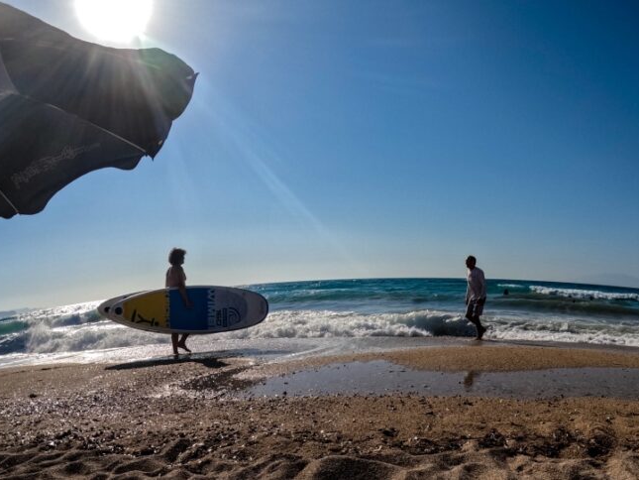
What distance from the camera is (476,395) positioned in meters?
4.70

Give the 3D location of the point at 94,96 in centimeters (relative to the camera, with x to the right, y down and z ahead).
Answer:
(-123, -78, 239)

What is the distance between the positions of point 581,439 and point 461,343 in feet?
19.7

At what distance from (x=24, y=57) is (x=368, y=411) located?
12.4 feet

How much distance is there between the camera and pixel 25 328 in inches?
830

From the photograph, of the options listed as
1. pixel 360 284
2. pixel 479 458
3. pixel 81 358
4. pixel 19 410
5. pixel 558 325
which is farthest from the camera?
pixel 360 284

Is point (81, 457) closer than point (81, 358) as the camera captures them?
Yes

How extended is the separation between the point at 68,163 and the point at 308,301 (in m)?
24.1

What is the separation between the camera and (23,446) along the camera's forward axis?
3580 millimetres

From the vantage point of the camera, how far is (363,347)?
28.8 ft

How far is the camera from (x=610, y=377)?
5.56 meters

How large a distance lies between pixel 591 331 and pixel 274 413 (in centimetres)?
1037

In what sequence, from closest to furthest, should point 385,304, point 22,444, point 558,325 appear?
point 22,444, point 558,325, point 385,304

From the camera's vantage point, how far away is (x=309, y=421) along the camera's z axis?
3.82 m

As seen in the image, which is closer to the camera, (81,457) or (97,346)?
(81,457)

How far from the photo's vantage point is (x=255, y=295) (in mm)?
11121

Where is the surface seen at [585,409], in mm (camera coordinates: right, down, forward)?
(2512, 1599, 4016)

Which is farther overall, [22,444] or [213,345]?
[213,345]

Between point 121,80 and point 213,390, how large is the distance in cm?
433

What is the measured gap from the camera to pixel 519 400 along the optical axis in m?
4.46

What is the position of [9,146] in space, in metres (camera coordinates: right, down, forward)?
(-1.87, -0.56, 2.64)

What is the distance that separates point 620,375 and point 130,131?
6499mm

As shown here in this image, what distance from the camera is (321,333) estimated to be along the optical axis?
12.0 metres
